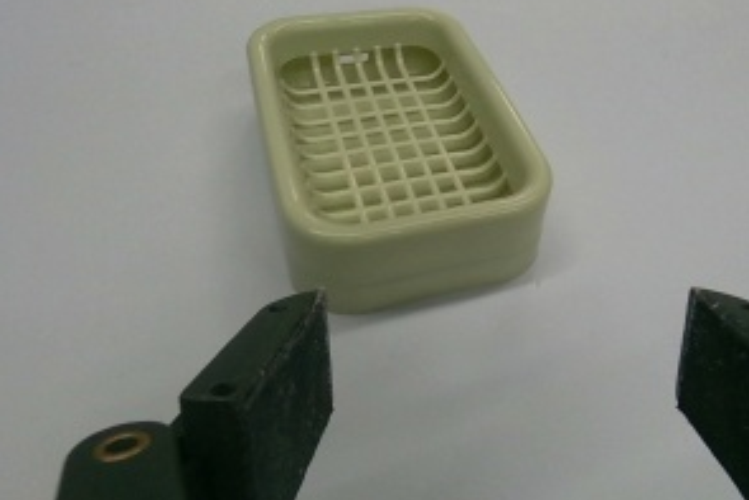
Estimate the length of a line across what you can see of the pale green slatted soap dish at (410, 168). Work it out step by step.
Real span ≈ 8.2 cm
Opposite edges: (276, 175), (523, 127)
Span in pixels = √((523 - 276)² + (175 - 127)²) = 252 px
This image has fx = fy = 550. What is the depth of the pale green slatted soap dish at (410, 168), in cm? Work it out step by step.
Depth = focal length · real span / span in pixels = 550 · 8.2 / 252 = 17.9 cm
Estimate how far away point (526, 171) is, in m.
0.175
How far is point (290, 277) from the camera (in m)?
0.180
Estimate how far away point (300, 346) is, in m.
0.085
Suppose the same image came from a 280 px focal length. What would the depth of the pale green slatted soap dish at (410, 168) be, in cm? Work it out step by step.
Depth = focal length · real span / span in pixels = 280 · 8.2 / 252 = 9.1 cm
